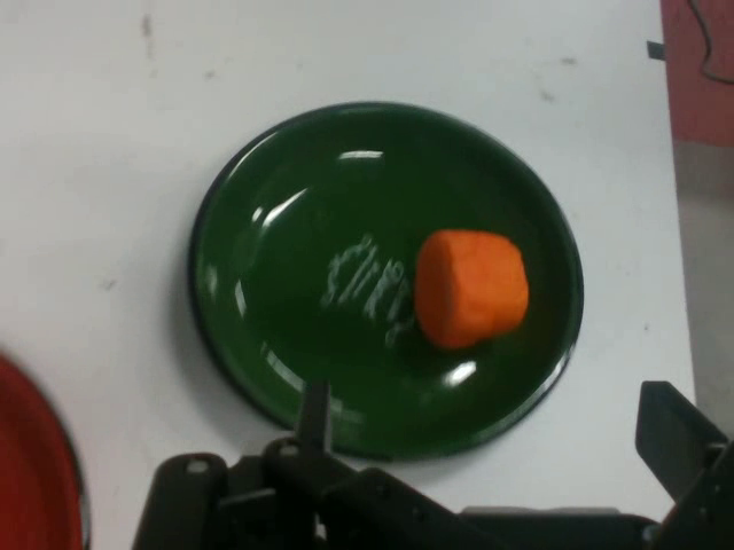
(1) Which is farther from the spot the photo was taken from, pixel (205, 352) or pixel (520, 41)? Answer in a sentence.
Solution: Pixel (520, 41) is deeper.
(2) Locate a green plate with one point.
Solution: (287, 196)
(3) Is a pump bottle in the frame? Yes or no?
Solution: no
